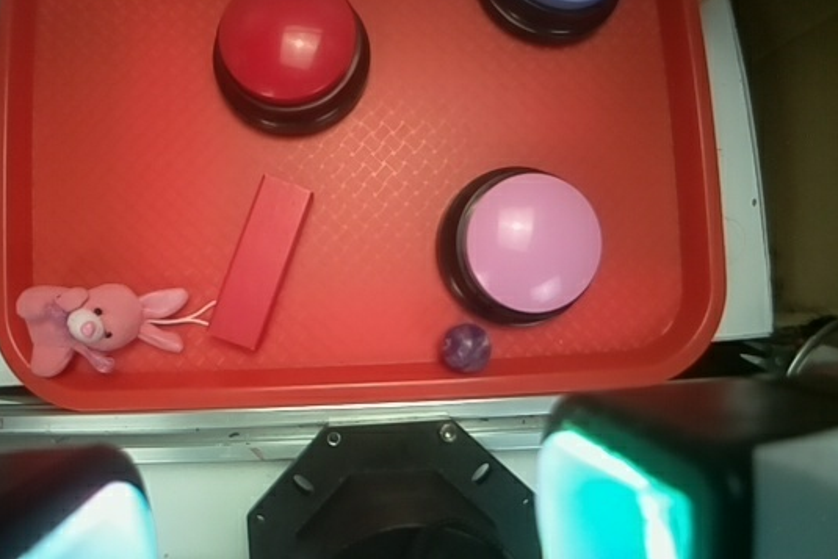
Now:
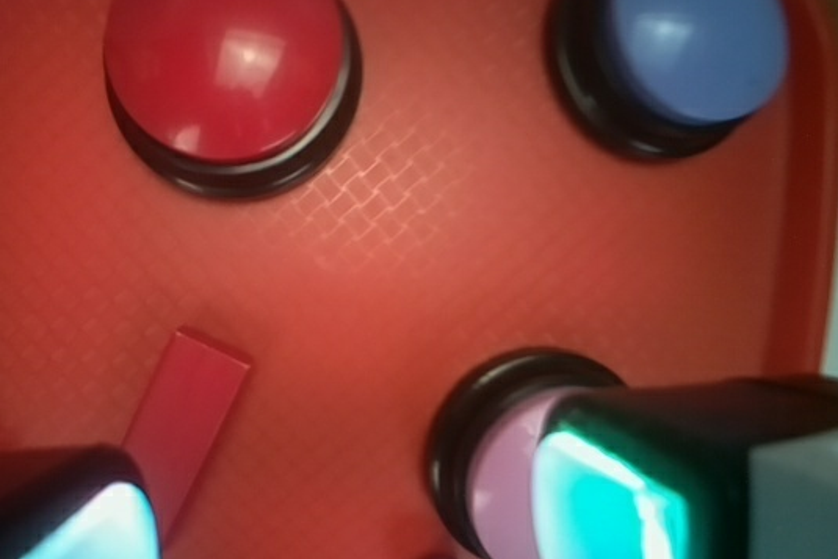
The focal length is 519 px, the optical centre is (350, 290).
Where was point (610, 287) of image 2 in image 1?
[547, 129]
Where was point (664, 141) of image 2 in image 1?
[566, 24]
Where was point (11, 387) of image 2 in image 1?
[159, 234]
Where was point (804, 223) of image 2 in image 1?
[681, 72]
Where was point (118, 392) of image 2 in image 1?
[229, 229]
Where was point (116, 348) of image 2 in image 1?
[226, 201]
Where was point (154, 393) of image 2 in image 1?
[255, 217]
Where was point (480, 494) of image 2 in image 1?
[470, 248]
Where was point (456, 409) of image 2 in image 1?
[452, 212]
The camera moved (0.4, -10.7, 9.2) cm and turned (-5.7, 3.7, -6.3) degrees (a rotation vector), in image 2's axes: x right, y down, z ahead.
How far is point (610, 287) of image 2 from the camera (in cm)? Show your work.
Match in image 1: (547, 129)
Lens distortion: small
Without the rotation = (547, 129) rotated by (5.7, -3.7, 6.3) degrees = (535, 96)
Disparity in y = 96 - 287 = -191 px
Pixels from centre = 96 - 290 = -194 px
Depth = (focal length · move down - pixels from centre · move ahead) / disparity = (519 · (-10.7) - (-194) · 9.2) / (-191) = (-5553.3 - (-1784.8)) / (-191) = -3768.5 / (-191) = 19.7 cm
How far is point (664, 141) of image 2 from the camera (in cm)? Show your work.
Match in image 1: (566, 24)
Lens distortion: too large to triangulate
Depth ≈ 17.5 cm
